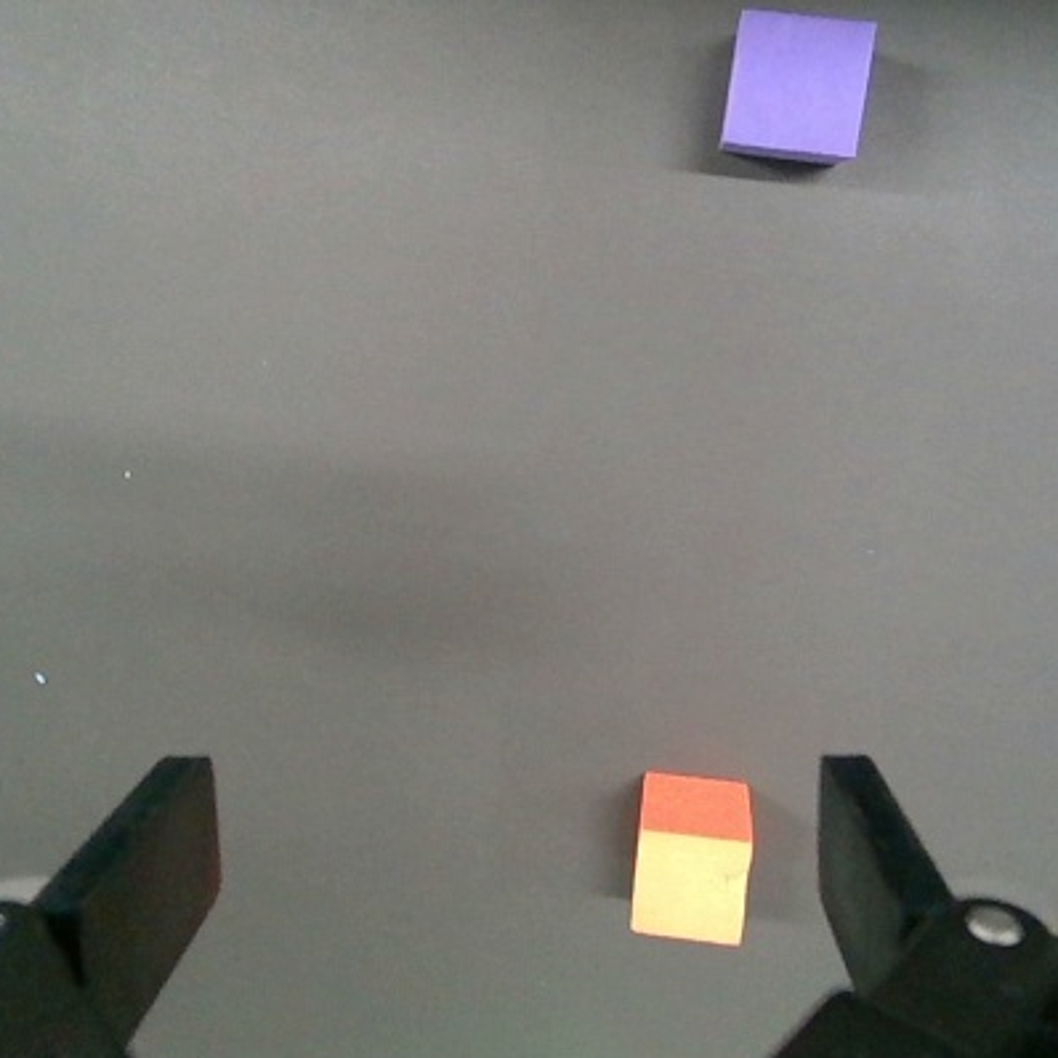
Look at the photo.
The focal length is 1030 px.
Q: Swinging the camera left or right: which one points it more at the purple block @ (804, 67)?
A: right
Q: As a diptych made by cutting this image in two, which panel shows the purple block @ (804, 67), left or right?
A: right
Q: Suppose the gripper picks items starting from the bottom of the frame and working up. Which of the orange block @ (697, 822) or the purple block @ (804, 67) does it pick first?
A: the orange block
